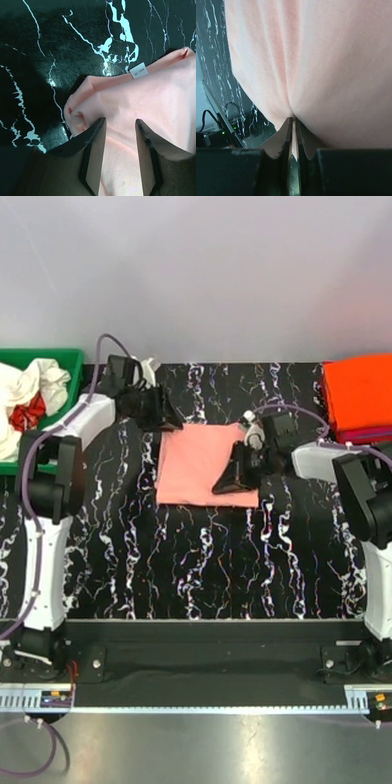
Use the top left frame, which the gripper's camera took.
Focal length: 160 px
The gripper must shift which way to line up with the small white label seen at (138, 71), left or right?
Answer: Right.
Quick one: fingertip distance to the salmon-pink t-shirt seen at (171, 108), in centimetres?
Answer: 8.5 cm.
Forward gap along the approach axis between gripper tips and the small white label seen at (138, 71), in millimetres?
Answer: 71 mm.
